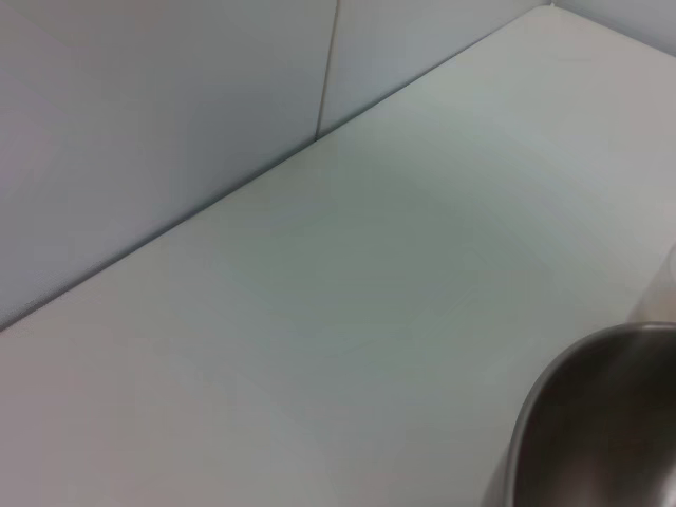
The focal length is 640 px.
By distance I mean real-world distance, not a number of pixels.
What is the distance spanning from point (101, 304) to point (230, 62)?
0.15 meters

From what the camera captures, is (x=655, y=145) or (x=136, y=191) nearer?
(x=136, y=191)

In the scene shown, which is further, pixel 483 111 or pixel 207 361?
pixel 483 111

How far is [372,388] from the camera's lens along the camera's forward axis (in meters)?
0.32

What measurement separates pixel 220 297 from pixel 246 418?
75mm

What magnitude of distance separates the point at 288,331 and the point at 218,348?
0.04m

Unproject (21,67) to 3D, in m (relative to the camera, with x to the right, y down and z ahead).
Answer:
(-0.120, -0.074, 0.253)

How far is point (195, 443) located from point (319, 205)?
0.18 meters

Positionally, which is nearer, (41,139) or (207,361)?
(41,139)

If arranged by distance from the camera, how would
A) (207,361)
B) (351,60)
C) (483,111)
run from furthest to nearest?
(483,111) > (351,60) > (207,361)

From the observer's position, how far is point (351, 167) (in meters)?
0.44

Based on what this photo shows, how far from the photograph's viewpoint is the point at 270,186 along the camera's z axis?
416 millimetres

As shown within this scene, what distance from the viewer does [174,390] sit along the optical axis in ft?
1.01

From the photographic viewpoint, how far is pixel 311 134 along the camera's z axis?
0.46 m

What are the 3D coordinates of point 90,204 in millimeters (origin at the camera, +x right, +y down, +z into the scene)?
(-120, -26, 323)

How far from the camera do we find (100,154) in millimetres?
311

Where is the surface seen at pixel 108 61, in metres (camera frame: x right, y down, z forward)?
(-0.098, -0.085, 0.285)

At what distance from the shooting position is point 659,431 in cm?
27.3

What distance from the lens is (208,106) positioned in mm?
355

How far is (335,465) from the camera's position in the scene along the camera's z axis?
0.29m

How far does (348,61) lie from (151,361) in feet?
0.81

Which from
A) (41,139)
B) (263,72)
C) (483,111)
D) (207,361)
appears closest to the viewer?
(41,139)

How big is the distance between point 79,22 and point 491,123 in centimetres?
33.3
